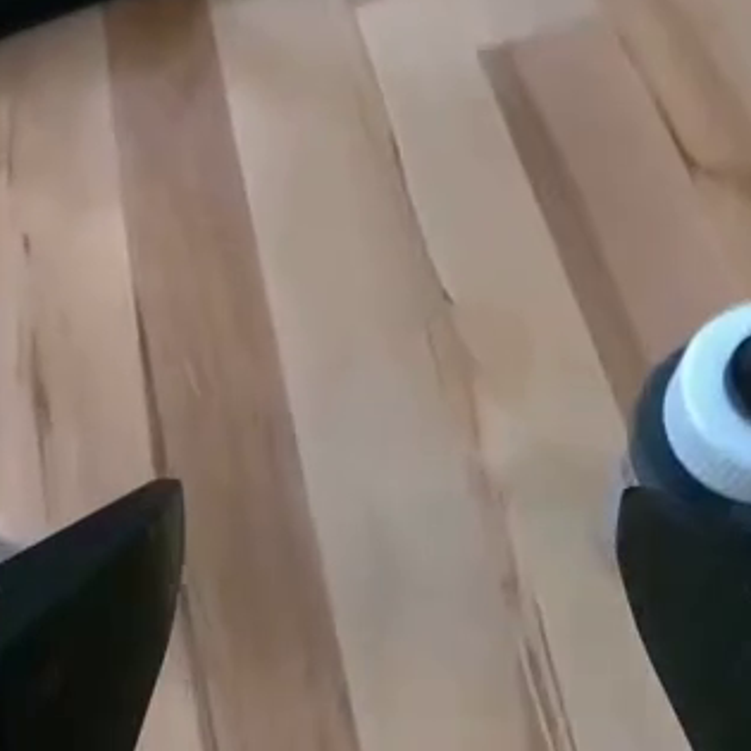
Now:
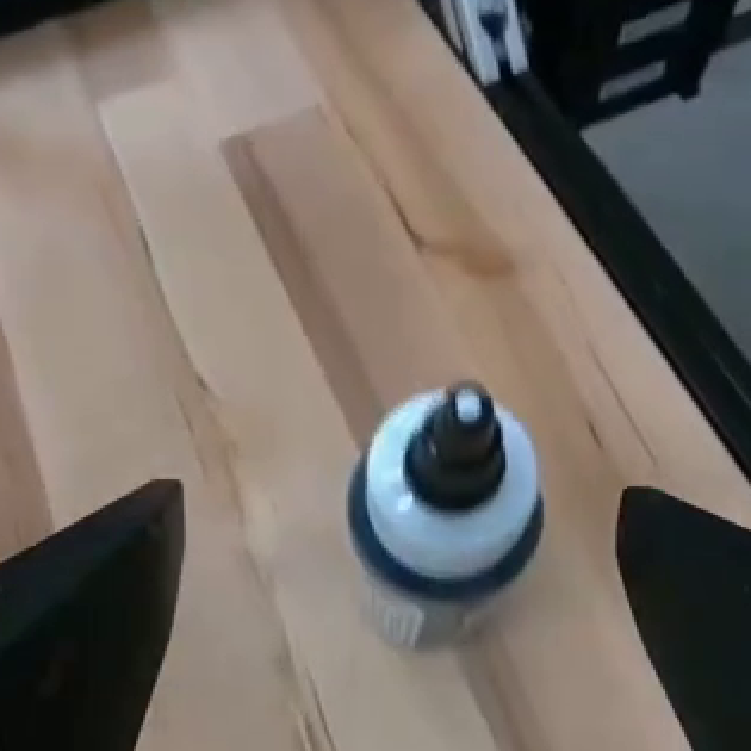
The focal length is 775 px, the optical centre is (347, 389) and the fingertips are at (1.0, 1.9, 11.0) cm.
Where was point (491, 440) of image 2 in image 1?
out of view
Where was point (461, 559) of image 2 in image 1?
out of view
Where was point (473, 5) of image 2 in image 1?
out of view
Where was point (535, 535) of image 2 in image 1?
out of view
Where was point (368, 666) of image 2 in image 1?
[598, 597]
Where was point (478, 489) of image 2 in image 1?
out of view
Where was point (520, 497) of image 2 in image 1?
out of view
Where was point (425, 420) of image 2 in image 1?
out of view
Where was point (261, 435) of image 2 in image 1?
[504, 352]
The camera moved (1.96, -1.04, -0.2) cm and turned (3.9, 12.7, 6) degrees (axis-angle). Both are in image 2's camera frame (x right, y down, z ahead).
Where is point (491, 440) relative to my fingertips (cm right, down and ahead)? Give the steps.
In image 1: out of view, so can't triangulate
Depth ≈ 10.6 cm
Right of the camera = (x - centre x) · depth / focal length = (491 - 347) · 10.6 / 775 = 2.0 cm
Down from the camera = (y - centre y) · depth / focal length = (440 - 389) · 10.6 / 775 = 0.7 cm
From the fingertips = (right, down, depth) - fingertips = (2.0, 0.7, 10.6) - (1.0, 1.9, 11.0) = (1.0, -1.2, -0.4) cm
If I closed now, would that point be between the fingertips? maybe
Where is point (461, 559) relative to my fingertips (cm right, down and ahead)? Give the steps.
In image 1: out of view, so can't triangulate
Depth ≈ 12.1 cm
Right of the camera = (x - centre x) · depth / focal length = (461 - 347) · 12.1 / 775 = 1.8 cm
Down from the camera = (y - centre y) · depth / focal length = (559 - 389) · 12.1 / 775 = 2.7 cm
From the fingertips = (right, down, depth) - fingertips = (1.8, 2.7, 12.1) - (1.0, 1.9, 11.0) = (0.8, 0.8, 1.1) cm
If I closed now, would that point be between the fingertips? maybe
